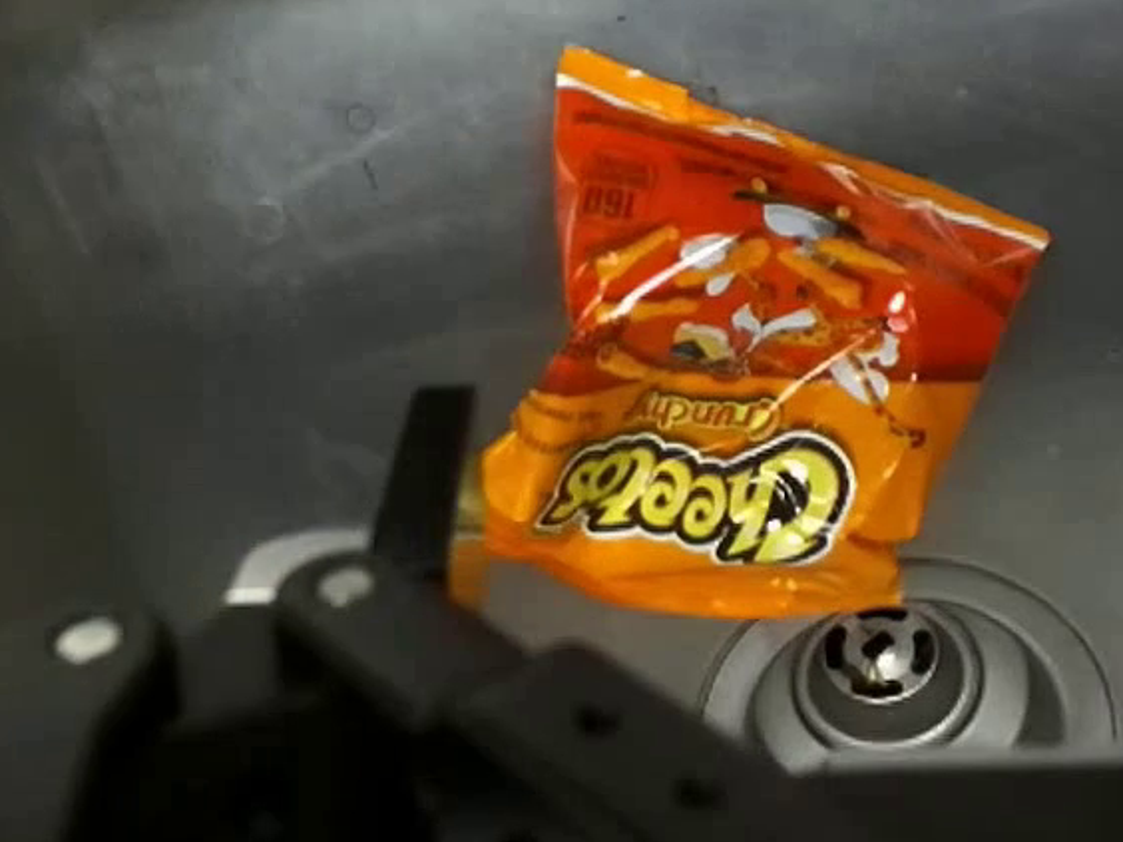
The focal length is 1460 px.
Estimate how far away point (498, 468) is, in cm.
33.5
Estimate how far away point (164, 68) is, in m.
0.334
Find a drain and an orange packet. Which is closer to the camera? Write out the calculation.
Drain: pixel (960, 669), depth ≈ 39.0 cm
Orange packet: pixel (713, 460), depth ≈ 33.6 cm
Compare the depths: 33.6 < 39.0
Closer: orange packet
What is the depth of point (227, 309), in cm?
35.1
